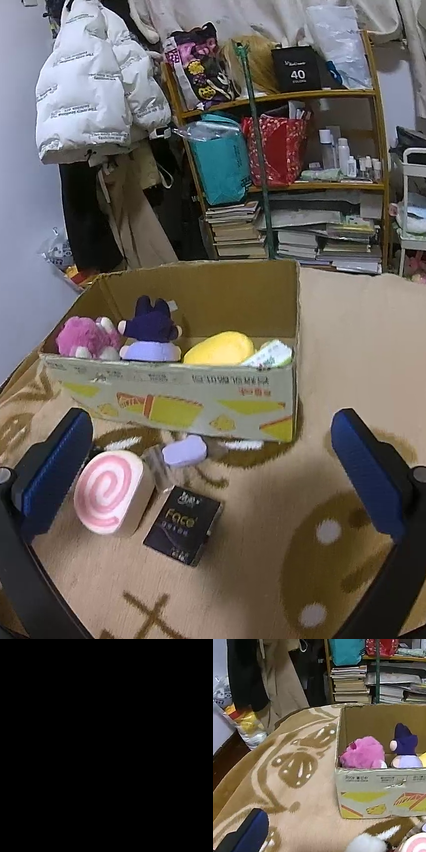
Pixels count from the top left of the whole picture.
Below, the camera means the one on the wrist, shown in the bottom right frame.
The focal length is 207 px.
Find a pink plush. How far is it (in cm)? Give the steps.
Position in the image: (363, 753)
Edge pixels: (342, 753), (384, 752)
Apparent size = √((384 - 342)² + (753 - 752)²) = 42 px
Actual size ≈ 5.0 cm
Depth = focal length · actual size / apparent size = 207 · 5.0 / 42 = 24.6 cm
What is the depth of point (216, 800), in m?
0.417
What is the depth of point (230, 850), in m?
0.068
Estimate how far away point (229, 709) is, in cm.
93.8
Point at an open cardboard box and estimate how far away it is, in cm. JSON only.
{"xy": [419, 795], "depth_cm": 25.5}
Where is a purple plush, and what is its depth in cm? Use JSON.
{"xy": [403, 748], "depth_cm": 27.9}
